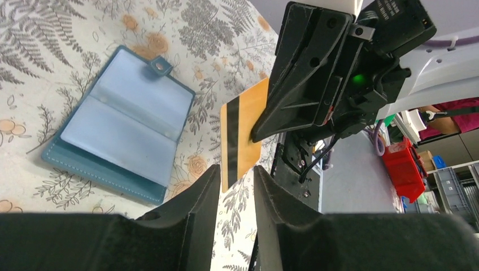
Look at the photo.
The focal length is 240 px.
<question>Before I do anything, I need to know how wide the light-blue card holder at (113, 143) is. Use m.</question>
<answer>0.099m</answer>
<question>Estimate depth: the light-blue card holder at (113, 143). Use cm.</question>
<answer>20.9cm</answer>
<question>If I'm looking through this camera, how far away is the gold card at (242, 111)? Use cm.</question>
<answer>16.5cm</answer>
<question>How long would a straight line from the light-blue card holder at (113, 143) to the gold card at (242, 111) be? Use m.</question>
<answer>0.121m</answer>
